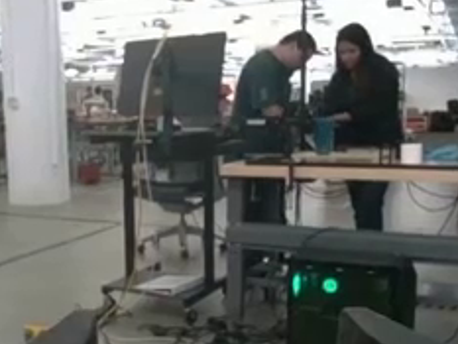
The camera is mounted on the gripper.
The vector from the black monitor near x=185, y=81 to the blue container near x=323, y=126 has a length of 62.9 cm.
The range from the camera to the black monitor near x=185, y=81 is 279.7 cm.
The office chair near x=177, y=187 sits 304.2 cm from the camera.
